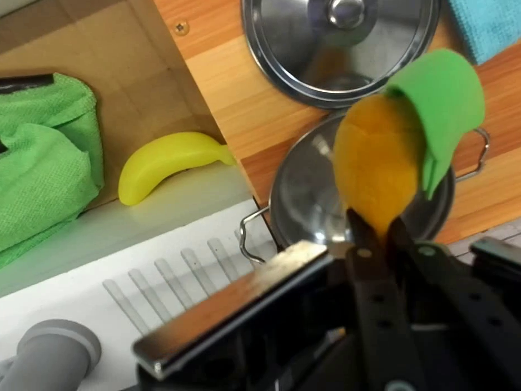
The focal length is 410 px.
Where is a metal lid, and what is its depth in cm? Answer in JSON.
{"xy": [308, 40], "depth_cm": 20.6}
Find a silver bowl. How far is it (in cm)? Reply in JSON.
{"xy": [301, 183], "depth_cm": 22.6}
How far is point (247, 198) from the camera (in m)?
0.25
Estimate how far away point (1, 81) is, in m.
0.28
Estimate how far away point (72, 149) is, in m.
0.27
